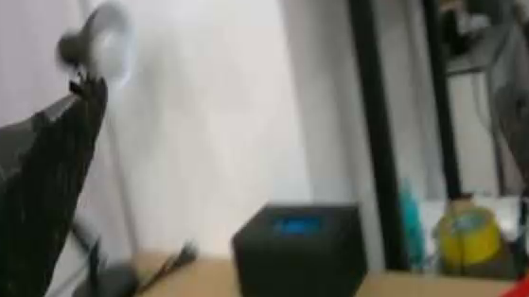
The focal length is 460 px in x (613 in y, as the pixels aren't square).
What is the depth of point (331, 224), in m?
0.775
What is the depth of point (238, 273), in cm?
82.3
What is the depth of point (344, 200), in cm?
96.8
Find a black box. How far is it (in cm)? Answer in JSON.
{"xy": [297, 253], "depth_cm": 74.2}
